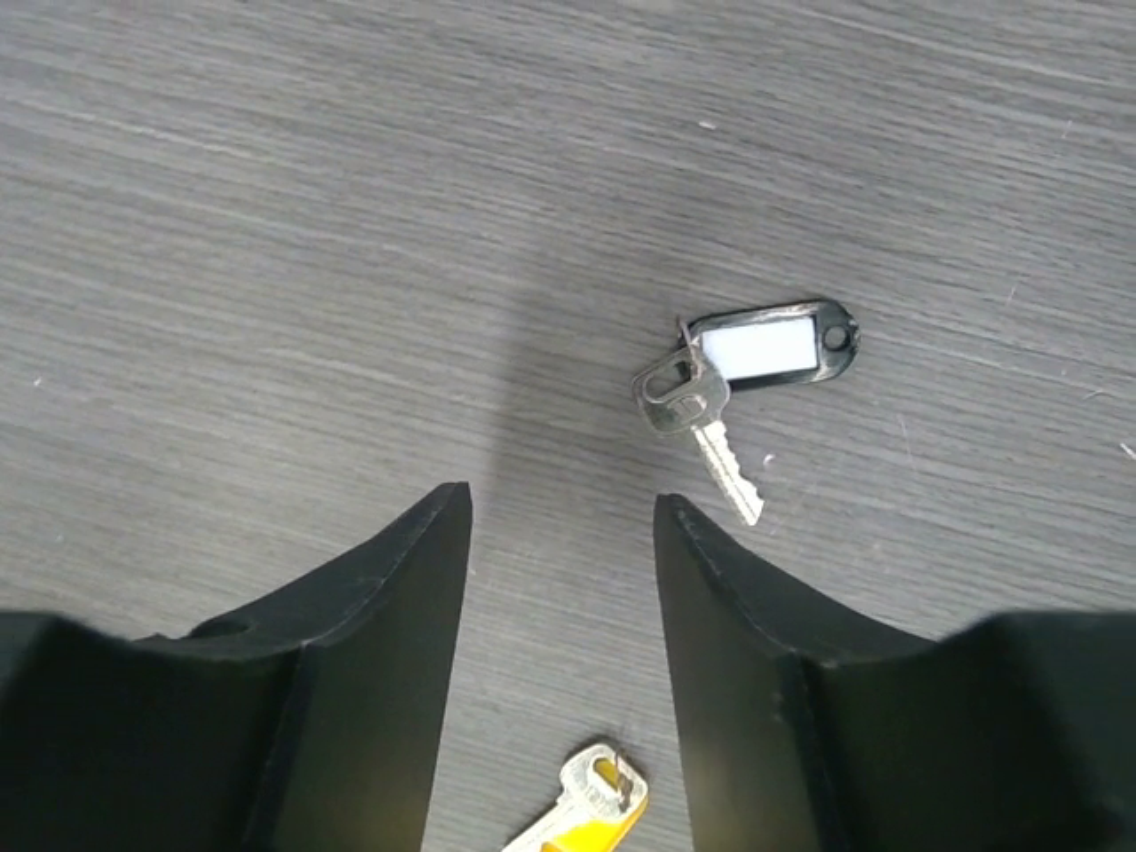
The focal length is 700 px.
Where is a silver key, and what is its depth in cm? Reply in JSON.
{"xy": [693, 407], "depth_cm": 19.0}
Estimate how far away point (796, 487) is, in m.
0.19
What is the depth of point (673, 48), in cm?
18.0
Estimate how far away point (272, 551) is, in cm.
21.0
